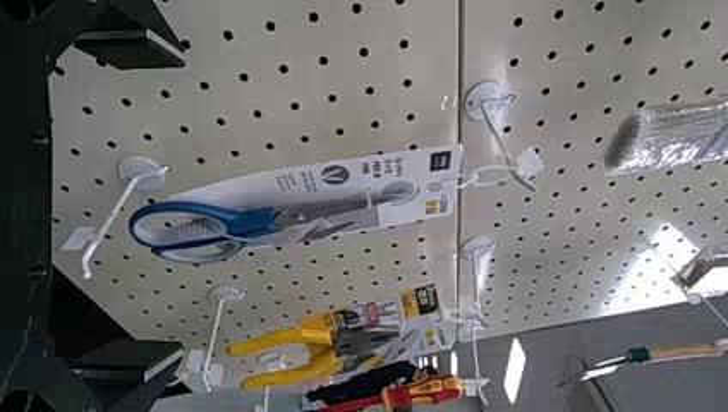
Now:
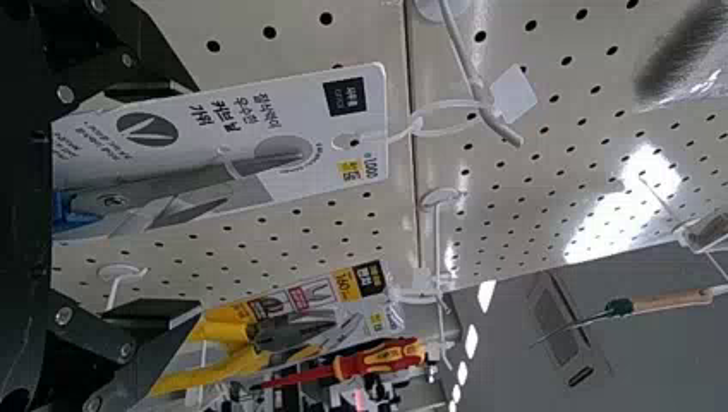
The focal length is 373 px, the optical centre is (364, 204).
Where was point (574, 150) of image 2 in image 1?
[581, 210]
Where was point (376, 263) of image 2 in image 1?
[433, 286]
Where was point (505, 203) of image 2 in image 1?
[529, 253]
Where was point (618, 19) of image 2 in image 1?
[599, 121]
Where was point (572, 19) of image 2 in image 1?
[568, 120]
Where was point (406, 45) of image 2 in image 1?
[458, 134]
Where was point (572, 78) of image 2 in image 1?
[572, 157]
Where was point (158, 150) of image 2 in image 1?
[334, 187]
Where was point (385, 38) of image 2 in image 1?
[445, 129]
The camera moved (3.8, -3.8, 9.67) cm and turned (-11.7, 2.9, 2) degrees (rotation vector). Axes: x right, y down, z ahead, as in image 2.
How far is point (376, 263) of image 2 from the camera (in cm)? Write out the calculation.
In image 1: (433, 286)
Lens distortion: small
Corrected for the turn = (433, 286) rotated by (11.7, -2.9, -2) degrees = (414, 206)
Shift in y = 206 - 263 = -57 px
Pixels from centre = 206 - 204 = 2 px
Depth = (focal length · move down - pixels from centre · move ahead) / shift = (373 · (-3.8) - 2 · 9.67) / (-57) = (-1417.4 - 19.34) / (-57) = -1436.74 / (-57) = 25.2 cm
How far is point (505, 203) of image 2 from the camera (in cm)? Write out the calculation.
In image 1: (529, 253)
Lens distortion: small
Corrected for the turn = (529, 253) rotated by (11.7, -2.9, -2) degrees = (506, 171)
Shift in y = 171 - 203 = -32 px
Pixels from centre = 171 - 204 = -33 px
Depth = (focal length · move down - pixels from centre · move ahead) / shift = (373 · (-3.8) - (-33) · 9.67) / (-32) = (-1417.4 - (-319.11)) / (-32) = -1098.29 / (-32) = 34.3 cm
